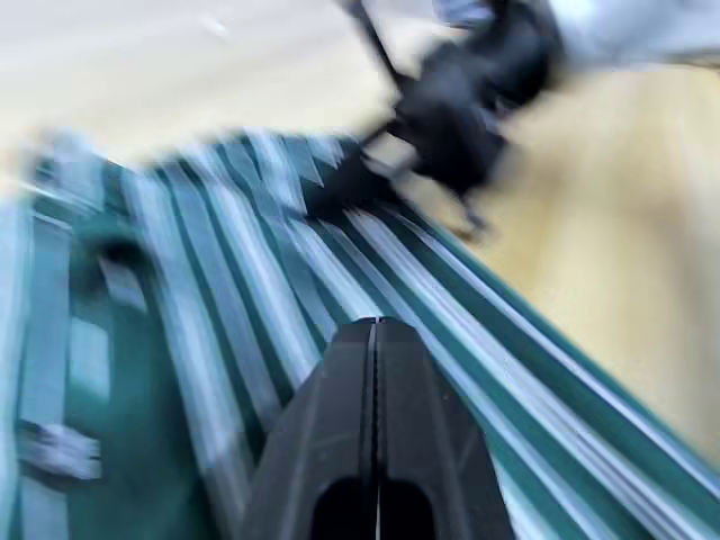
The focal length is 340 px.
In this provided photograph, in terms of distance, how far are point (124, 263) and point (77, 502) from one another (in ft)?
0.35

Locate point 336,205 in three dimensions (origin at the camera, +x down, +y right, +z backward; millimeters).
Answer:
(-58, -19, -229)

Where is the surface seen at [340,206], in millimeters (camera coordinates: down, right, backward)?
(-57, -17, -230)

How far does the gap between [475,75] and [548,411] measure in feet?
0.62

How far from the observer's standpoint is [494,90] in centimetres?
21.2

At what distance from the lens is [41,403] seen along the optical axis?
0.406ft

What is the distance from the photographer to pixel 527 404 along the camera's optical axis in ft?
0.50

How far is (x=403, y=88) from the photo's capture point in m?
0.20

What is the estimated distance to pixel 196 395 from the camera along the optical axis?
13.5cm

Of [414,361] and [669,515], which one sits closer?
[414,361]

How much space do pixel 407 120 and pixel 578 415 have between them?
0.18m

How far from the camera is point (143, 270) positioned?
169mm

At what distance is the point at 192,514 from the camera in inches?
4.38

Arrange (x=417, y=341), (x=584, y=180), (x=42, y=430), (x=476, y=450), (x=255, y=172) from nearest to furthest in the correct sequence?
(x=476, y=450)
(x=417, y=341)
(x=42, y=430)
(x=255, y=172)
(x=584, y=180)

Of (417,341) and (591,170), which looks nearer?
(417,341)

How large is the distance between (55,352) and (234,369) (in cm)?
7.1

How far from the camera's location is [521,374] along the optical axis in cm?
16.1

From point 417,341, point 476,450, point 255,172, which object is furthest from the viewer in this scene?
point 255,172

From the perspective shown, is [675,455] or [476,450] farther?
[675,455]

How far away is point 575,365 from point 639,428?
3.5cm

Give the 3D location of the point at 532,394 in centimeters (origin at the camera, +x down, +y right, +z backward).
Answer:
(4.7, 7.6, -15.5)

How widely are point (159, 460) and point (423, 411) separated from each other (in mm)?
107

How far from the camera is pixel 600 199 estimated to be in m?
0.31
